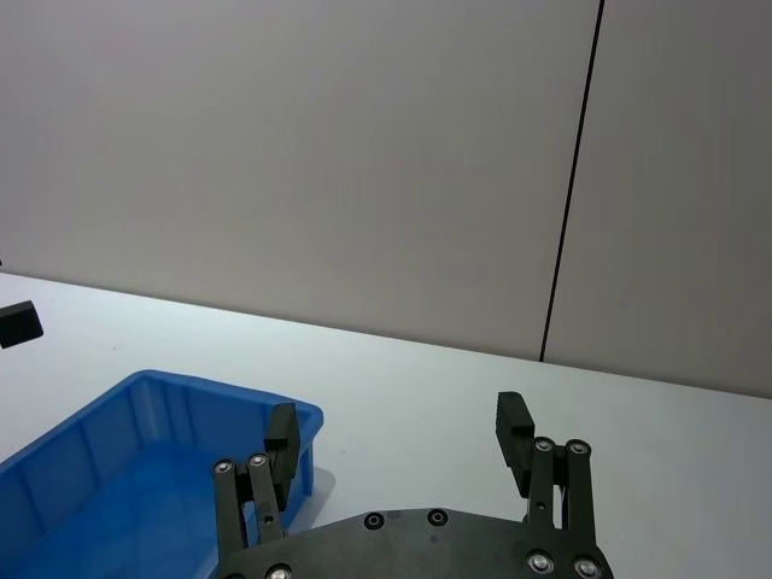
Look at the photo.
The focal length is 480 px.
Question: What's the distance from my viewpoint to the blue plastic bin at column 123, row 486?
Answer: Approximately 37.5 cm

